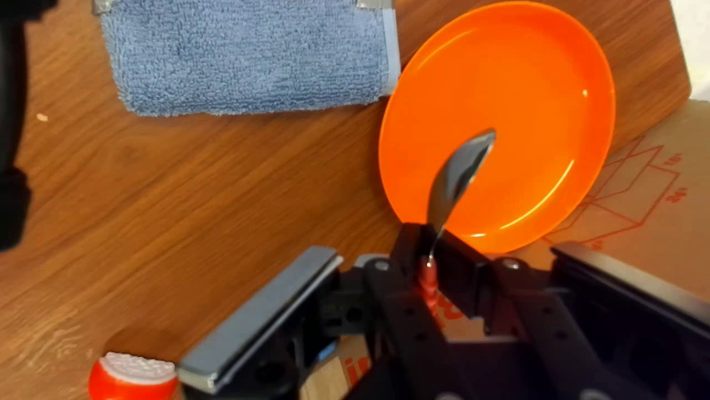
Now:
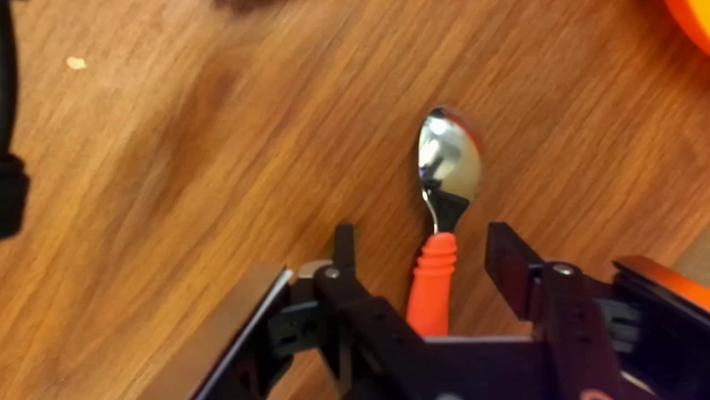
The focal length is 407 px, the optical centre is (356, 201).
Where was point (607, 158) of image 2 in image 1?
[345, 250]
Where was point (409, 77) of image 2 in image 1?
[236, 177]
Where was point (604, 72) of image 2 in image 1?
[351, 205]
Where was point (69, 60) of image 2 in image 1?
[38, 115]
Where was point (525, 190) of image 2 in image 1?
[292, 253]
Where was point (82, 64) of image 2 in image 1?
[45, 119]
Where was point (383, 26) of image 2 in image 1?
[227, 148]
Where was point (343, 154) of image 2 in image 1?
[187, 206]
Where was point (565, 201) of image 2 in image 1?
hidden
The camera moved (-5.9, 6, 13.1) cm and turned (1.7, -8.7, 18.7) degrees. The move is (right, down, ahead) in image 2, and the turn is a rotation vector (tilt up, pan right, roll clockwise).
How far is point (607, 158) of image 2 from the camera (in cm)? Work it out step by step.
Same point in image 1: (345, 250)
Lens distortion: small
Without the rotation = (345, 250) rotated by (-1.7, 8.7, -18.7) degrees = (425, 254)
Shift in x = 425 - 607 = -182 px
Pixels from centre = 425 - 356 = 69 px
Depth = (focal length * move right - pixels from centre * move ahead) / shift = (407 * (-5.9) - 69 * 13.1) / (-182) = (-2401.3 - 903.9) / (-182) = -3305.2 / (-182) = 18.2 cm
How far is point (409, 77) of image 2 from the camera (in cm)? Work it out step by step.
Same point in image 1: (236, 177)
Lens distortion: small
Without the rotation = (236, 177) rotated by (-1.7, 8.7, -18.7) degrees = (300, 218)
Shift in y = 218 - 77 = 141 px
Pixels from centre = 218 - 201 = 17 px
Depth = (focal length * move down - pixels from centre * move ahead) / shift = (407 * 6 - 17 * 13.1) / 141 = (2442 - 222.7) / 141 = 2219.3 / 141 = 15.7 cm
